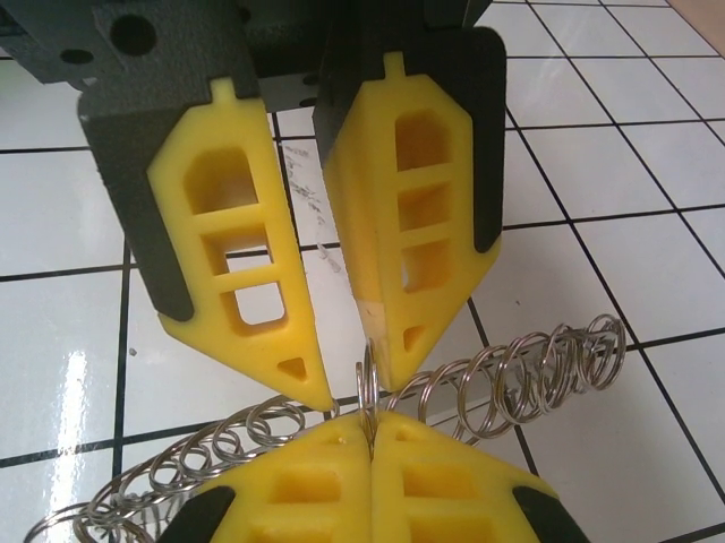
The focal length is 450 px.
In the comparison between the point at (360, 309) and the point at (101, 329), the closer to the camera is the point at (360, 309).
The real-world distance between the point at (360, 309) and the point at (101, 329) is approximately 0.19 meters.
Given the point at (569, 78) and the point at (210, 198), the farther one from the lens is the point at (569, 78).
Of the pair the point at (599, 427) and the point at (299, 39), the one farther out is the point at (599, 427).
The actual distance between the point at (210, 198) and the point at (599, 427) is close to 0.25 meters.
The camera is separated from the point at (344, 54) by 0.08 meters.
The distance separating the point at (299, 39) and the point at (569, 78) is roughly 0.42 meters.
